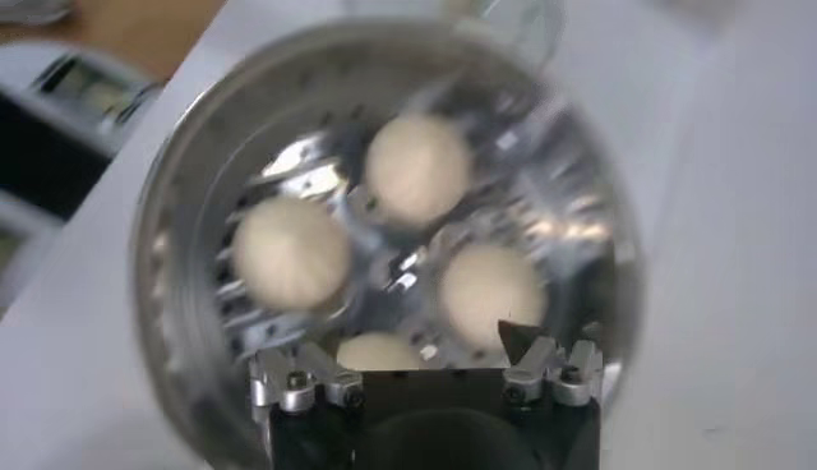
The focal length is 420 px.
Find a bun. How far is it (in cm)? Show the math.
Location: (420, 166)
Edge pixels: (388, 122), (447, 211)
Size in the image = sqrt((447 - 388)^2 + (211 - 122)^2) = 107 px
Physical size: about 7.1 cm
Depth = focal length * physical size / size in the image = 420 * 7.1 / 107 = 27.9 cm
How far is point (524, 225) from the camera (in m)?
0.328
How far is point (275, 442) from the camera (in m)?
0.135
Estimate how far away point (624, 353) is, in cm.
25.4
